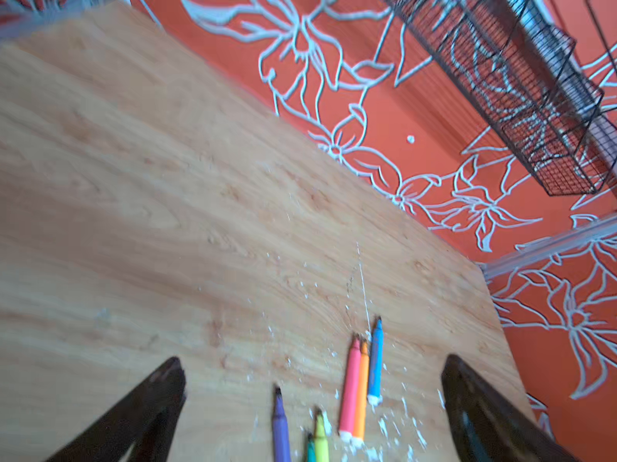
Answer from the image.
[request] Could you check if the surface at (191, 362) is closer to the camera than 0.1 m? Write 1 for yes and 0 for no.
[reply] 0
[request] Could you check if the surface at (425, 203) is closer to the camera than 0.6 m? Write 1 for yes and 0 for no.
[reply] 0
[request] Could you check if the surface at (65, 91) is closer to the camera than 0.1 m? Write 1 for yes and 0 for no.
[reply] 0
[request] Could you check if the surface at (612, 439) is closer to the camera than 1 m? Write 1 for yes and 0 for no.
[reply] 1
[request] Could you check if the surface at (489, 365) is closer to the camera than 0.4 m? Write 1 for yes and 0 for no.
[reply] 0
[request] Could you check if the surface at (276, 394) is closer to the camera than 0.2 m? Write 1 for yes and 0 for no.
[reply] 0
